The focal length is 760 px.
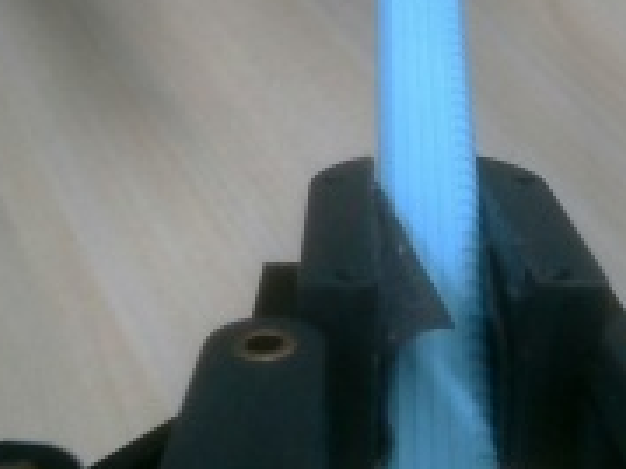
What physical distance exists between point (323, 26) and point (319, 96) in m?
0.025

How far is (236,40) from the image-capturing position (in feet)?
0.668

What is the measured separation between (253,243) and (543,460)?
10.2 cm

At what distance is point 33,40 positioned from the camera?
21.1 cm

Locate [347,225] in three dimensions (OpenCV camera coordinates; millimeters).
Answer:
(4, -1, 83)

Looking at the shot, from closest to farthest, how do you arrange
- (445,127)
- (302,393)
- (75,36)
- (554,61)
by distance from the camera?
(302,393), (445,127), (554,61), (75,36)

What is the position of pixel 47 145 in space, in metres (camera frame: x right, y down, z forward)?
(-0.065, -0.022, 0.190)

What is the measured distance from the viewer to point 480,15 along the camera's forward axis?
20.0 centimetres

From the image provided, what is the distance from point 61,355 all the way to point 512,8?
0.141 m

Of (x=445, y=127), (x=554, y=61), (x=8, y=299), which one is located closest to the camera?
(x=445, y=127)

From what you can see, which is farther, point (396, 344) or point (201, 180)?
point (201, 180)

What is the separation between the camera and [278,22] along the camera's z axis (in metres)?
0.205

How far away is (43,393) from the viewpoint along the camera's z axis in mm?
157

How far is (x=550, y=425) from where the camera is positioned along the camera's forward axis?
76 mm

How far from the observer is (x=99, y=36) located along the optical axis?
0.686ft

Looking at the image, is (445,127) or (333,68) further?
(333,68)

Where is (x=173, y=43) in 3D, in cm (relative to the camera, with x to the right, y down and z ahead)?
(-3.8, -5.2, 20.5)

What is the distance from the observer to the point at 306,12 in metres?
0.207

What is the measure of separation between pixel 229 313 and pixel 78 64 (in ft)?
0.287

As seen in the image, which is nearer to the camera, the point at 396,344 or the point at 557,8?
the point at 396,344

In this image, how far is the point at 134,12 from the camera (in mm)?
213

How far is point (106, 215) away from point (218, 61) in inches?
2.05

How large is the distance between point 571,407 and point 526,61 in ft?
0.439
